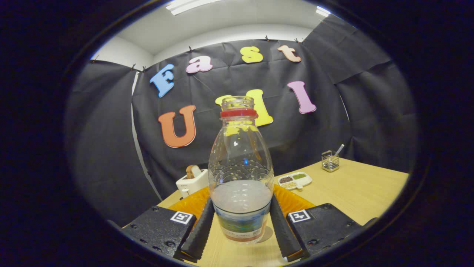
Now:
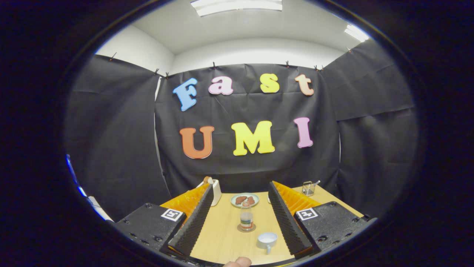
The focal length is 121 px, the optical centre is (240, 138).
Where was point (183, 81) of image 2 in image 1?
[159, 69]
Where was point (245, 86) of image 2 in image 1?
[225, 60]
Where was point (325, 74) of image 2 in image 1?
[307, 45]
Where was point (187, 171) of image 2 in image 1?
[171, 165]
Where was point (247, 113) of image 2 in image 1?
[232, 84]
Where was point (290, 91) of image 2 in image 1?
[275, 59]
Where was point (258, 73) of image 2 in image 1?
[238, 48]
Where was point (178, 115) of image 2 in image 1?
[156, 103]
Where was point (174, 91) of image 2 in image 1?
[151, 80]
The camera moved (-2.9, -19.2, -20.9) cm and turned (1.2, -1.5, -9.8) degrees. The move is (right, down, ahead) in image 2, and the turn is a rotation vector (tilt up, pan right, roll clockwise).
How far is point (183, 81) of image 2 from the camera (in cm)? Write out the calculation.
In image 1: (159, 69)
Lens distortion: too large to triangulate
Depth ≈ 106.0 cm
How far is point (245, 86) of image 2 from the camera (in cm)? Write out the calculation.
In image 1: (225, 60)
Lens distortion: too large to triangulate
Depth ≈ 105.9 cm
